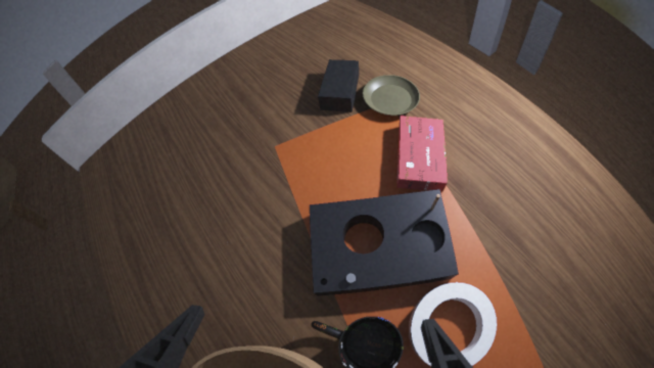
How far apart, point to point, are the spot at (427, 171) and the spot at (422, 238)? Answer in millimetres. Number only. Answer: 101
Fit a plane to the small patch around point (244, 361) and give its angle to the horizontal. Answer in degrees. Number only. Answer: 71
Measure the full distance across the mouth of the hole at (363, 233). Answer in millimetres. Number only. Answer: 54
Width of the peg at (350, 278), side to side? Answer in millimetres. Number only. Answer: 11
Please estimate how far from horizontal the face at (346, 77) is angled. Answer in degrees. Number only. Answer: 0
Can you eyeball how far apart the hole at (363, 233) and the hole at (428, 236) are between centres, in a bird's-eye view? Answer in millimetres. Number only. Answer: 85
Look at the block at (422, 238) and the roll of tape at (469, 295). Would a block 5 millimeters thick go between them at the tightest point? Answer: Yes
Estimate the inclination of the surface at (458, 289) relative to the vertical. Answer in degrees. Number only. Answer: 90
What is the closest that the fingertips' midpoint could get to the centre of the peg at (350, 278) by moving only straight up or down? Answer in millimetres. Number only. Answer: 59
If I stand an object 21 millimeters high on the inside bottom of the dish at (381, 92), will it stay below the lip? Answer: No
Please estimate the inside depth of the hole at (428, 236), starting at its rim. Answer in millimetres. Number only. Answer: 14
